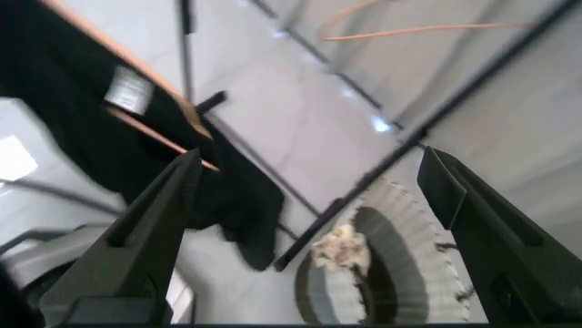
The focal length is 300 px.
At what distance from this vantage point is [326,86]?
5.190 feet

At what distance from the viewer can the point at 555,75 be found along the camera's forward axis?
3.269 ft

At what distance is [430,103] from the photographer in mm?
1314

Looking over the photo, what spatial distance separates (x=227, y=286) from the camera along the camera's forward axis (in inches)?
40.58

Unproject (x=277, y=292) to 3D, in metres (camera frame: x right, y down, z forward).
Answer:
(-0.039, 0.460, 1.061)

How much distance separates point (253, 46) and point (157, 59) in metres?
0.49

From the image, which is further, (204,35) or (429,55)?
(204,35)

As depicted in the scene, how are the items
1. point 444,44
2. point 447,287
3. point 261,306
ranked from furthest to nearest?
1. point 444,44
2. point 261,306
3. point 447,287

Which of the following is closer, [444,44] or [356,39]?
[444,44]

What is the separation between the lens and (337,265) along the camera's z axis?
28.50 inches

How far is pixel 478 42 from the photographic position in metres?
1.08

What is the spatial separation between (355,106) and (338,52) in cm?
28.9

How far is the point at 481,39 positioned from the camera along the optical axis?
3.501ft

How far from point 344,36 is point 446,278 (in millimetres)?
1167

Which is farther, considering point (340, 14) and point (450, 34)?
point (340, 14)

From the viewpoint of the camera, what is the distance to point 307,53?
1.65m

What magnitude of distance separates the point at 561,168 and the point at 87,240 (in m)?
1.65

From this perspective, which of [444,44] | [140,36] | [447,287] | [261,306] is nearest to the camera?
[447,287]

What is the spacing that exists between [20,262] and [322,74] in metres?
1.44

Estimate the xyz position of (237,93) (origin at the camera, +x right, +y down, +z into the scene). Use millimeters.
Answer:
(-245, -341, 1419)

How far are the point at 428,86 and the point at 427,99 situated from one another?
6.6 centimetres

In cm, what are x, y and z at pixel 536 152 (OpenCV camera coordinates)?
(100.6, -4.8, 118.0)

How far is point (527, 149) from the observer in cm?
119.9
